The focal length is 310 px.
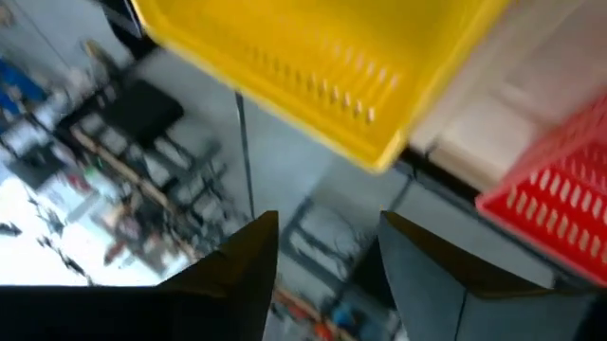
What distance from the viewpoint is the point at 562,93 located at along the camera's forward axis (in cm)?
16.9

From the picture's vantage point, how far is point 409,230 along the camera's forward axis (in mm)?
86

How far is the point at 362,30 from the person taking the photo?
172mm

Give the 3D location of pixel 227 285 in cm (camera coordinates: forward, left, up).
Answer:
(5.7, 1.5, -2.1)

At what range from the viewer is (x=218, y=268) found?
0.06 metres

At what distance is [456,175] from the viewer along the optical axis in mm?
270

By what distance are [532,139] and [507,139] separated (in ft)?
0.05

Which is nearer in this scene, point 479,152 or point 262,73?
point 262,73

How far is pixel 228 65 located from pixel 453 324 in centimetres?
16.7

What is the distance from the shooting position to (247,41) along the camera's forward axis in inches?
7.19

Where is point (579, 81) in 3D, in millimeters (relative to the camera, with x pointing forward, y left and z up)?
(161, -145, 48)

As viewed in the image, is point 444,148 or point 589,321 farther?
point 444,148

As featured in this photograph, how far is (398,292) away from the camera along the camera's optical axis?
0.09 meters

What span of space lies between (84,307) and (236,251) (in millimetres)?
40

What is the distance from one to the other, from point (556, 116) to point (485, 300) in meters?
0.18

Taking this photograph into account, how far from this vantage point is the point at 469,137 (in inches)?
9.10

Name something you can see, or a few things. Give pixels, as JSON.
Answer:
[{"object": "red basket", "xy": [549, 198]}]

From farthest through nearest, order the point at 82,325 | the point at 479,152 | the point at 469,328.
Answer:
the point at 479,152, the point at 469,328, the point at 82,325
